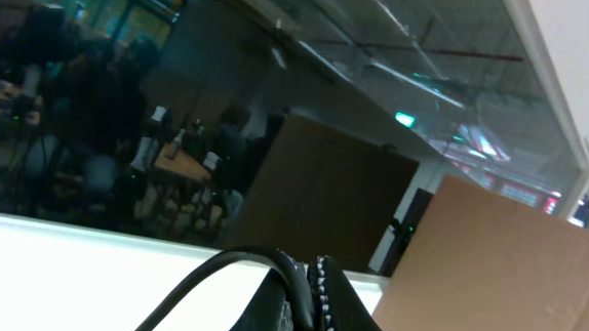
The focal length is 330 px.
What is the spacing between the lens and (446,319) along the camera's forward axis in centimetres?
86.2

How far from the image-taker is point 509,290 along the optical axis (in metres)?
0.775

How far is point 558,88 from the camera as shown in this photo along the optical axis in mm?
987

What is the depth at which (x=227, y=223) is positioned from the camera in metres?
0.719

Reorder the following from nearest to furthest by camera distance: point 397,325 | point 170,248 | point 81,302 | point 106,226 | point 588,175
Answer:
point 81,302, point 106,226, point 170,248, point 397,325, point 588,175

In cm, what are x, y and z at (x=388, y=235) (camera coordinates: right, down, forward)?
(31.3, 23.2, 110.5)

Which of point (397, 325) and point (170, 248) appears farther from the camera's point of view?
point (397, 325)

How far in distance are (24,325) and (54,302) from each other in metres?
0.042

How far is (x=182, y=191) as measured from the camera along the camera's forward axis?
0.641m

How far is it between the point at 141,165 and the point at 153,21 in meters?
0.240

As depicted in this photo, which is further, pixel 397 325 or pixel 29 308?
pixel 397 325

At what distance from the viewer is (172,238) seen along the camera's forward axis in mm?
653

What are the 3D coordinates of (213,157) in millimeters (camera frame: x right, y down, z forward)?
(-158, -16, 662)

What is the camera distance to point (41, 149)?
49.3 centimetres

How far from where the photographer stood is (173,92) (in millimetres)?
584

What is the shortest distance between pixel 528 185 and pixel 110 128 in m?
2.010

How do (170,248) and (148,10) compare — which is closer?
(148,10)

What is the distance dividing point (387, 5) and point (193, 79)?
0.546m

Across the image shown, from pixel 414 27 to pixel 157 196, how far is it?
0.788 meters

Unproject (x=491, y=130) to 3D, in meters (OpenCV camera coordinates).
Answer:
(0.819, -0.146, 1.352)

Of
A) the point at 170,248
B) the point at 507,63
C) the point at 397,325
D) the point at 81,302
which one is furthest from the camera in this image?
the point at 507,63

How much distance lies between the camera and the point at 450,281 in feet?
2.869

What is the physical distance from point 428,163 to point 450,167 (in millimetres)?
172
